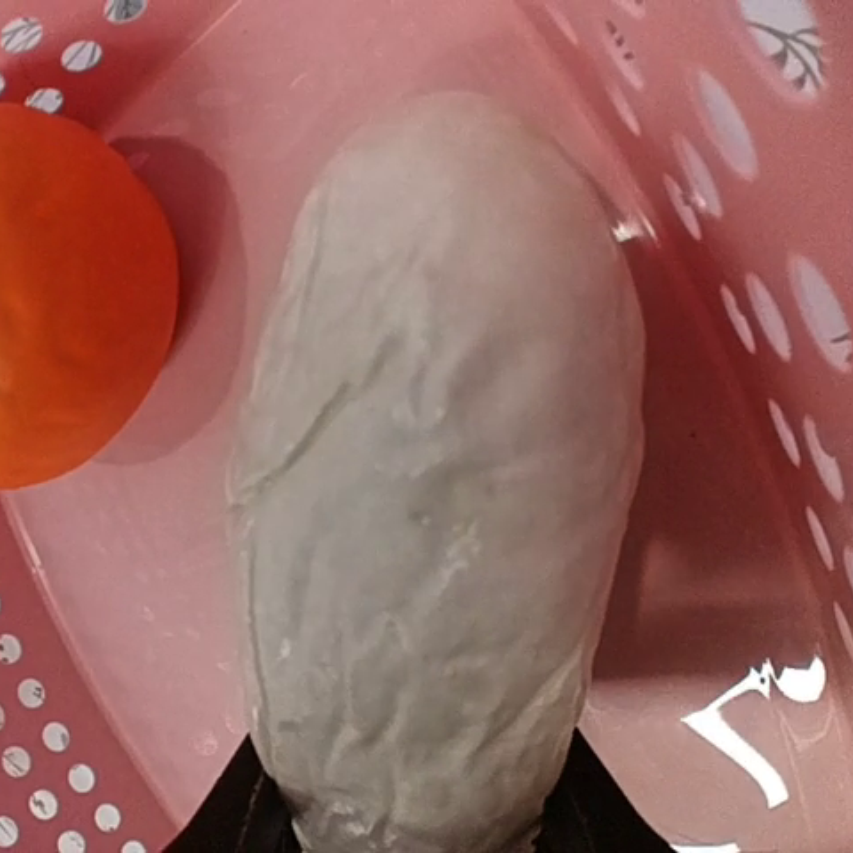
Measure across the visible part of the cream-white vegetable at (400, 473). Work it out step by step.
Physical size ≈ 4.9 cm
Edge pixels: (233, 470), (637, 478)
Apparent size = √((637 − 233)² + (478 − 470)²) = 404 px
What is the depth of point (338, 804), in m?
0.062
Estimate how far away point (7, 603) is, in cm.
15.0
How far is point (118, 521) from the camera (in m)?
0.140
